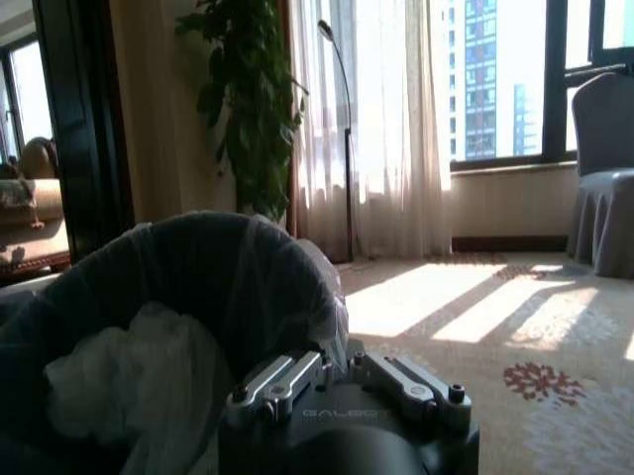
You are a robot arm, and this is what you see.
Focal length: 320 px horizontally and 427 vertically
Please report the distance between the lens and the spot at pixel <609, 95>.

2.07 m

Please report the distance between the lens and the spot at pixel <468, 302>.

1.63 m

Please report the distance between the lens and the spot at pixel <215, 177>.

2.51 m

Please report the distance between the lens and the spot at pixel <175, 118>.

2.20 m

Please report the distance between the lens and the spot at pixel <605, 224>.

1.78 m

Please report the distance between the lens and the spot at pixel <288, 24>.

2.73 m

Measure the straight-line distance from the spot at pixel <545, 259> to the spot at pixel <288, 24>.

2.39 m

